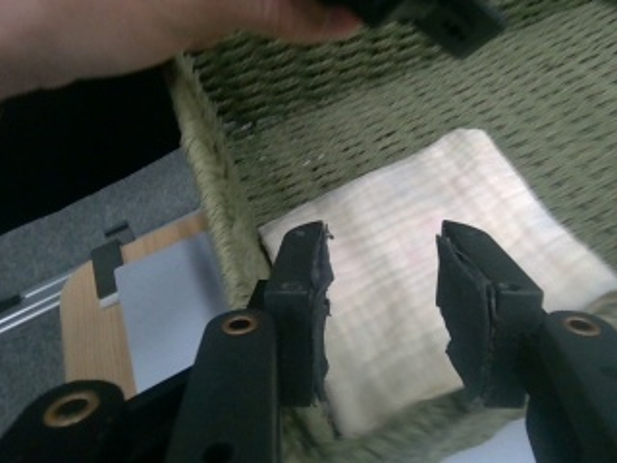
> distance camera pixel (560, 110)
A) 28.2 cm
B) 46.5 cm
A)
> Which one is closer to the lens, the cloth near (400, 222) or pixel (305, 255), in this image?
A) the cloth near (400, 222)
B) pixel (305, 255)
B)
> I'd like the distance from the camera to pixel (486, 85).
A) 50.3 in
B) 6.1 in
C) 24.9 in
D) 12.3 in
D)
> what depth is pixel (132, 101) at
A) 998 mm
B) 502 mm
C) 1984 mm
A)
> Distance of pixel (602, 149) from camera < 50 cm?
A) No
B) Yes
B)
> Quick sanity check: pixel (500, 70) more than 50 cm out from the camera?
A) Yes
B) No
B)
